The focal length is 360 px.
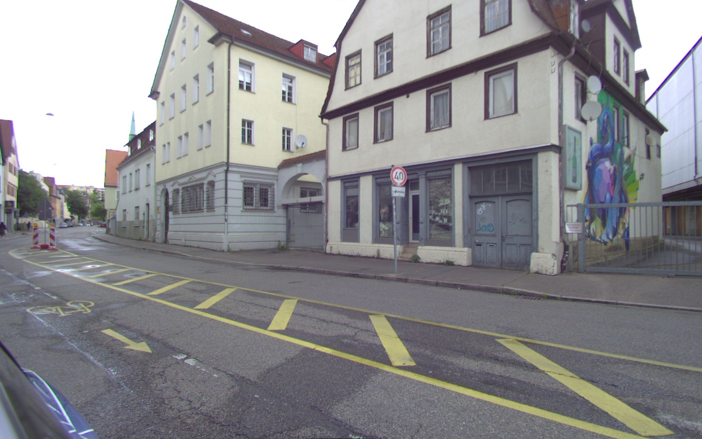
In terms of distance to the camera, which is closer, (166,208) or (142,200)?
(166,208)

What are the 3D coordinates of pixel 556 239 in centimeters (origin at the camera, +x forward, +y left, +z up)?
(1051, -607, -58)

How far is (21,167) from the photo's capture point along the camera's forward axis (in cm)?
5170

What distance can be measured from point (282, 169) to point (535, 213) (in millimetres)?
13757

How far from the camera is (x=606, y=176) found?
45.1ft

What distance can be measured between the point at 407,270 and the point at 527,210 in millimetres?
4097

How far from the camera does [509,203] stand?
457 inches

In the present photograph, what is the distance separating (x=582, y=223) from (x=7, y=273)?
17.4 metres

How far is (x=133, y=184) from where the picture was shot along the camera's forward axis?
33.2 m

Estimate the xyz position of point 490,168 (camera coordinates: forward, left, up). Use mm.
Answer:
(12059, -4801, 1611)

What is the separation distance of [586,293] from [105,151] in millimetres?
67239

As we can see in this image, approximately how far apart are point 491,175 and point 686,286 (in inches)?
266

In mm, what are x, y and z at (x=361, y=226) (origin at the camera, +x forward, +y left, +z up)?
(15965, -692, -368)

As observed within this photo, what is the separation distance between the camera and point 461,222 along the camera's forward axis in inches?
495

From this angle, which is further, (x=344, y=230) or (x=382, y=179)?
(x=344, y=230)

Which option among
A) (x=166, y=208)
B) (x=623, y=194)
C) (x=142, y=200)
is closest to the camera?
(x=623, y=194)

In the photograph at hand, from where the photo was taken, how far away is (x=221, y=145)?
19.0 m

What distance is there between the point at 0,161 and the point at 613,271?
58.6m

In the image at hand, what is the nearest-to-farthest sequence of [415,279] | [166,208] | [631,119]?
[415,279] < [631,119] < [166,208]

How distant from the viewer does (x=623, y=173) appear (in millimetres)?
15274

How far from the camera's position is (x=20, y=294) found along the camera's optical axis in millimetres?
7749

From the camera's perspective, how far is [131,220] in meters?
33.8

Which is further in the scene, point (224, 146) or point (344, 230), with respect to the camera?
point (224, 146)
